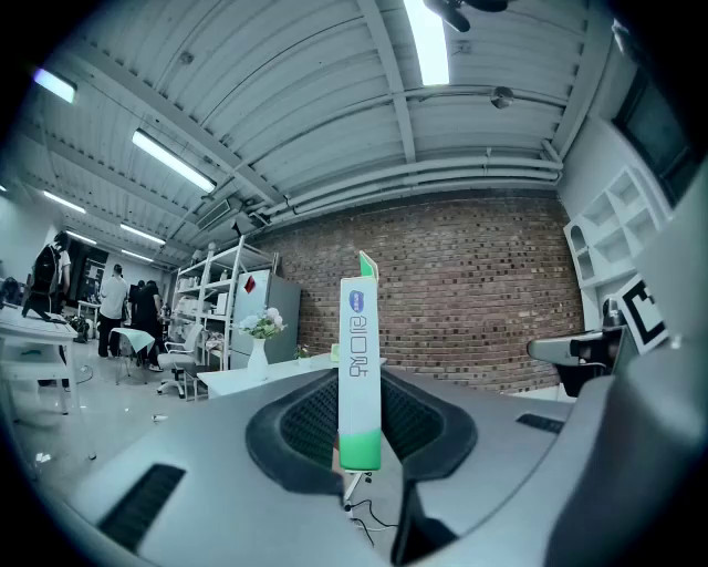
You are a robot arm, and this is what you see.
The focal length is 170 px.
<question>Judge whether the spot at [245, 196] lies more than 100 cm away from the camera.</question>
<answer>Yes</answer>
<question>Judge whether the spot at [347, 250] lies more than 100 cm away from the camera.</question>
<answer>Yes</answer>
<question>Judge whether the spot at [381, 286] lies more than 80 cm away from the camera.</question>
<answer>Yes</answer>
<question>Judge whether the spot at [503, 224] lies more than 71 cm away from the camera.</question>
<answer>Yes</answer>
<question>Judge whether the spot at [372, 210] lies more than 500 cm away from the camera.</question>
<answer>No</answer>
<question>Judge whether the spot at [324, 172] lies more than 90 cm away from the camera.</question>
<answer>Yes</answer>
